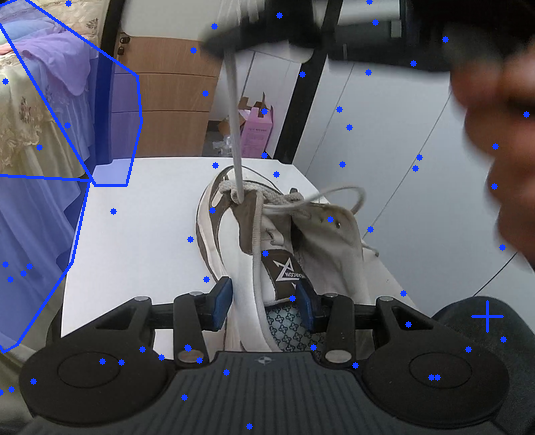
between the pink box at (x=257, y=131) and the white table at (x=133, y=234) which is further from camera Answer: the pink box
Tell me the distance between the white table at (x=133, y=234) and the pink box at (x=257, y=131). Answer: 36.5 inches
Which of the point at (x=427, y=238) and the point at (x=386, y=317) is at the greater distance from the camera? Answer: the point at (x=427, y=238)
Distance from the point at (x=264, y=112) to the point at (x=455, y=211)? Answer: 33.8 inches
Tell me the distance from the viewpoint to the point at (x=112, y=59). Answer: 8.8 inches
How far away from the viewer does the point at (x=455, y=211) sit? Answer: 18.6 inches
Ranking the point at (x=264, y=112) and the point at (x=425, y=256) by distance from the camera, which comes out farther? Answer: the point at (x=264, y=112)
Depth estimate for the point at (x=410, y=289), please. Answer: 23.8 inches
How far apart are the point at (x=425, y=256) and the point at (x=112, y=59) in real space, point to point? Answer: 30.0 inches
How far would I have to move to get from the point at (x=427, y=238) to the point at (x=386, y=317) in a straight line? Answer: 23.9 inches
